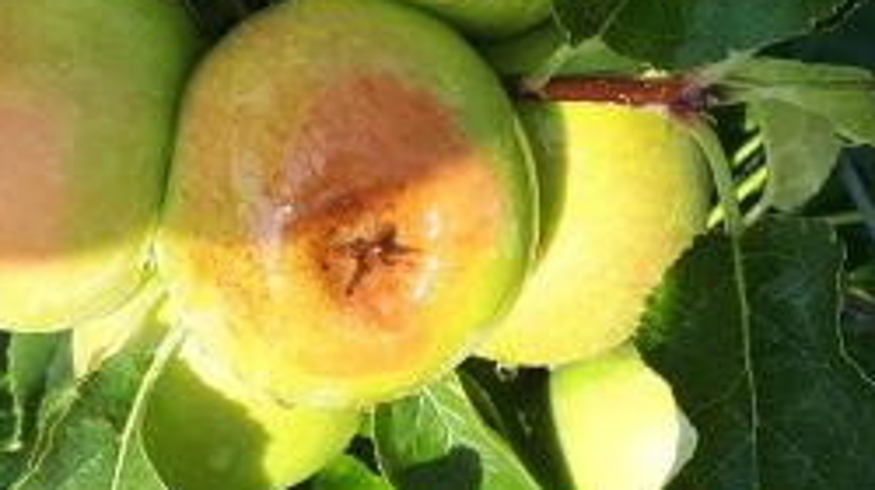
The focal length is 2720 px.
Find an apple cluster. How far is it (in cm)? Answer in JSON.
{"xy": [309, 127], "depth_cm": 35.9}
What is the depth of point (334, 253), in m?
0.358
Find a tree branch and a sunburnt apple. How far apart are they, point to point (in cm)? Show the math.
Tree branch: at (628, 92), depth ≈ 38.2 cm
Sunburnt apple: at (344, 201), depth ≈ 35.8 cm
Offset across the image ≈ 4.2 cm
Depth offset = 38.2 - 35.8 = 2.4 cm
Distance = √(offset across the image² + depth offset²) = √(4.2² + 2.4²) = 4.8 cm
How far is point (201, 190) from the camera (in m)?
0.366
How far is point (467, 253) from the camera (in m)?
0.362
